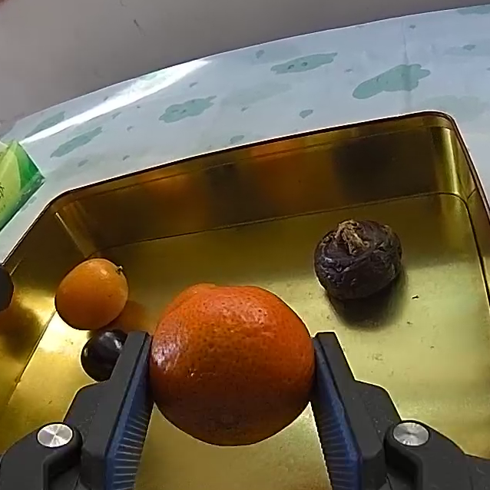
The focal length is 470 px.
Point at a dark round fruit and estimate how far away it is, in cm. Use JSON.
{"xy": [359, 254], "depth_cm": 18.5}
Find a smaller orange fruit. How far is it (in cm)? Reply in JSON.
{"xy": [91, 296], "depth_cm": 22.9}
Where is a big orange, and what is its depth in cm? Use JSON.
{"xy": [232, 362], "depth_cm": 9.8}
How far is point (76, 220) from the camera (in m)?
0.287
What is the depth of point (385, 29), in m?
0.440
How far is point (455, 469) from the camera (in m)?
0.065
